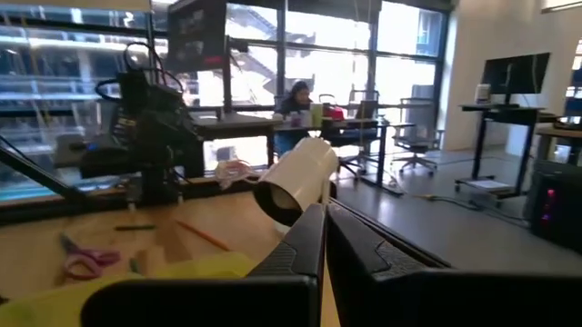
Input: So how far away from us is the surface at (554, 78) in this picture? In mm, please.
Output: 4382 millimetres.
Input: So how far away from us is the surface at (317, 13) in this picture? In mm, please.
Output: 3668 millimetres.
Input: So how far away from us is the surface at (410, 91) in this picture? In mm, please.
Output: 4351 millimetres.
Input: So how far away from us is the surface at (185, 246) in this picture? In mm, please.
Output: 518 millimetres.
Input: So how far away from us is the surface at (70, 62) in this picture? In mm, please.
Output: 2782 millimetres.
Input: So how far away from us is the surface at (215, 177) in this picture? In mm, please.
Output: 802 millimetres.
